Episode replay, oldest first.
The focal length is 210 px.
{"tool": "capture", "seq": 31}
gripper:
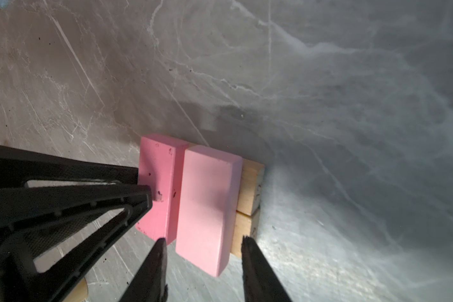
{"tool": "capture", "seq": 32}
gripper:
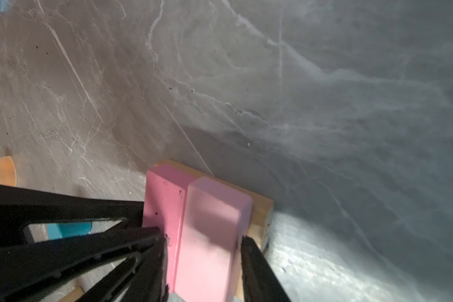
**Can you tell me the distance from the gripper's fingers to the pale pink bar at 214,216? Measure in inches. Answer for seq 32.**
0.5

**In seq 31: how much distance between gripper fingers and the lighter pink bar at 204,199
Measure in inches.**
0.9

